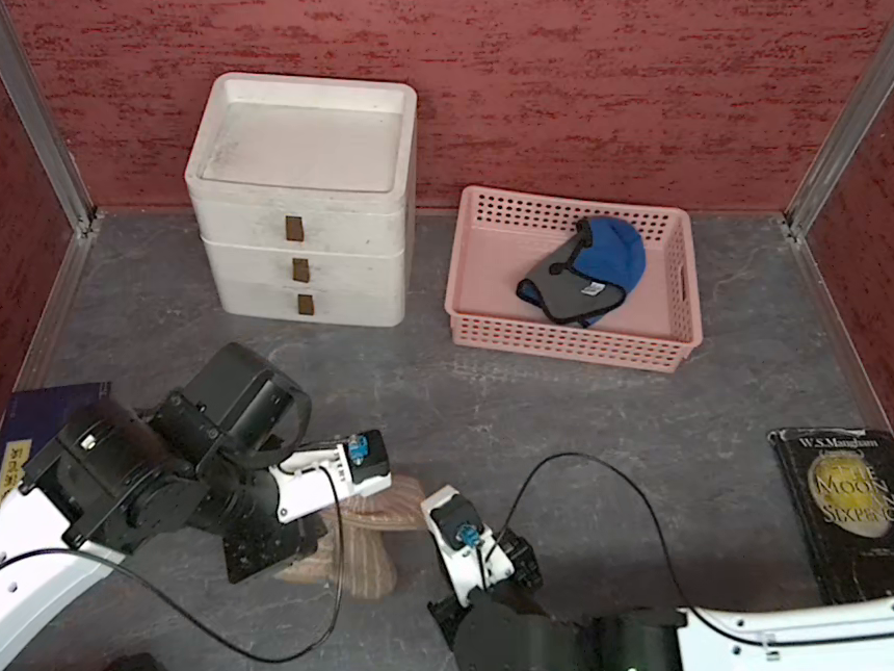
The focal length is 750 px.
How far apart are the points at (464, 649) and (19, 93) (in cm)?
95.0
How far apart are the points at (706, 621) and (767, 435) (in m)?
0.530
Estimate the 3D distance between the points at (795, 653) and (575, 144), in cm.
81.8
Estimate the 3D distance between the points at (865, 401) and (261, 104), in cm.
94.6
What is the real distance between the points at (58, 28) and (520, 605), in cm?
92.2
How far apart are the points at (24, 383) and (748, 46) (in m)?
1.125
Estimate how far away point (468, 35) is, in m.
1.016
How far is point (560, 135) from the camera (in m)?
1.150
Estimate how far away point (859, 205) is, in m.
1.127
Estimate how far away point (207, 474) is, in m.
0.511
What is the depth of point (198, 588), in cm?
85.7
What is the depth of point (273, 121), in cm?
101.5
